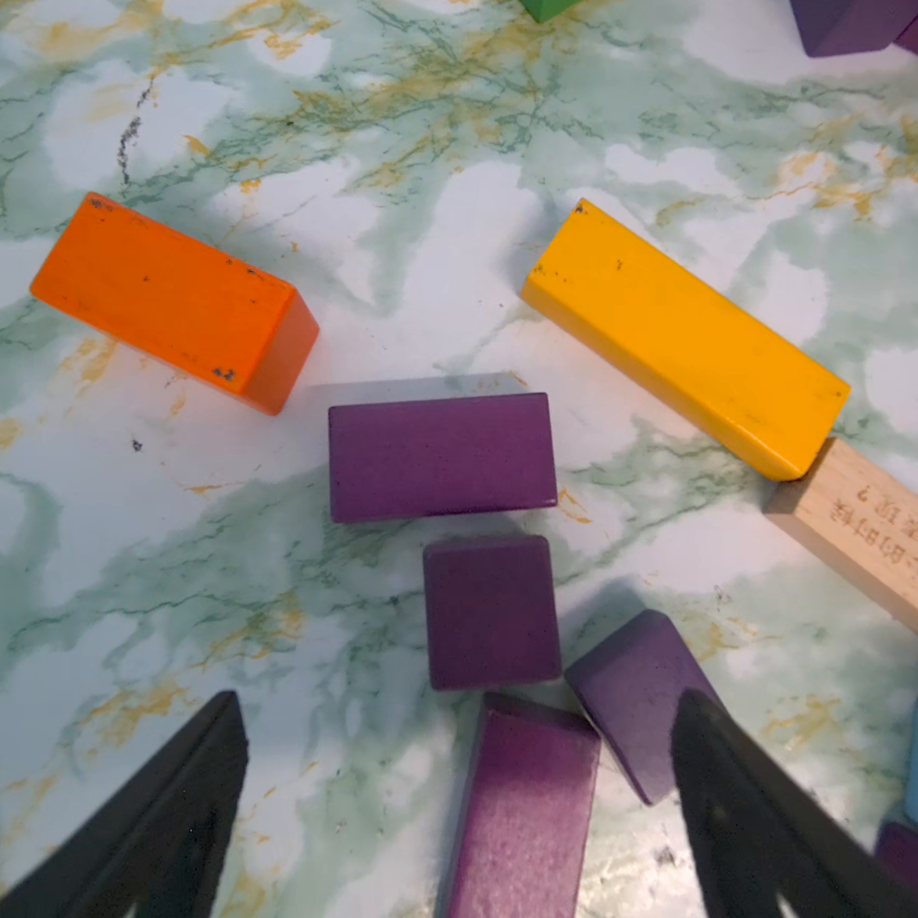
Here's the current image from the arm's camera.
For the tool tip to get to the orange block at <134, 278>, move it 3.0in to the left, 2.3in up and 2.7in forward.
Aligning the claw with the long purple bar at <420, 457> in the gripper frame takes 0.3in to the left and 0.7in up.
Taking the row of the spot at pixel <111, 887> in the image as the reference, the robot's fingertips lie above it.
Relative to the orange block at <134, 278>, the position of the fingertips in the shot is lower.
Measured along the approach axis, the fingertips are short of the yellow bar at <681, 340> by 3.1in.
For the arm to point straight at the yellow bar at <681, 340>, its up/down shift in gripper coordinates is 1.6in up.
